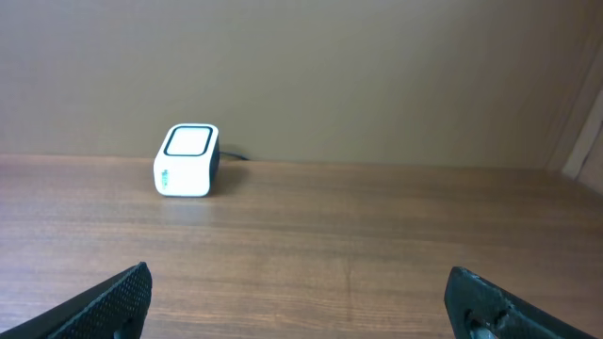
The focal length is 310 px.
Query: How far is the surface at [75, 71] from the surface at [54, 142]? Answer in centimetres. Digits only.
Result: 17.0
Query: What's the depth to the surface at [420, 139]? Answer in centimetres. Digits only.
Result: 62.7
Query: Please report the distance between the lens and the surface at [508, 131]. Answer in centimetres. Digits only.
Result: 61.7
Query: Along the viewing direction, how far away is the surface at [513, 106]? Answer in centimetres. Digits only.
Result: 59.8
